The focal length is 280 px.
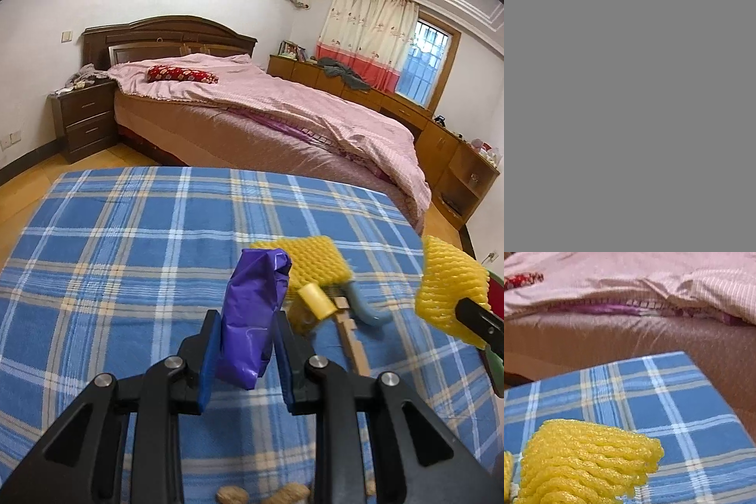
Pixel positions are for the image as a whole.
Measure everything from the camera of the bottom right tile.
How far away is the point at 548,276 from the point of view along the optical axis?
153.9cm

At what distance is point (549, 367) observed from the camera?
45.04 inches

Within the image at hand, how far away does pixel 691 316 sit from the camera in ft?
2.53

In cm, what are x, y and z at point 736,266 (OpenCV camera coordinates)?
(46.5, -48.5, 108.9)

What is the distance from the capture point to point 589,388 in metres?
0.34

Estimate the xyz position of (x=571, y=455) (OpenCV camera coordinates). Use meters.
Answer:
(-0.026, 0.035, 0.122)

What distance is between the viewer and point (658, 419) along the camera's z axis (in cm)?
27.8

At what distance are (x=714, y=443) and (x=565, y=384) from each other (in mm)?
203

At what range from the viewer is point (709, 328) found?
2.415 feet

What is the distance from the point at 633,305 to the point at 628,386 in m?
0.59

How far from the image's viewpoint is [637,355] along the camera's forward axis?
0.88 m

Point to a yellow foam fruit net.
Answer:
[585, 472]

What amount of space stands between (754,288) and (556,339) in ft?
2.31

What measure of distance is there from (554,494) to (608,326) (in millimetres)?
822

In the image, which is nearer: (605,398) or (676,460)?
(676,460)

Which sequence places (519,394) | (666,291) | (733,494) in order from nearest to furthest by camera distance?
1. (733,494)
2. (519,394)
3. (666,291)

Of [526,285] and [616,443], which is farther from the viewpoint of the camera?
[526,285]

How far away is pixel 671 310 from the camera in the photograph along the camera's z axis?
0.80 metres
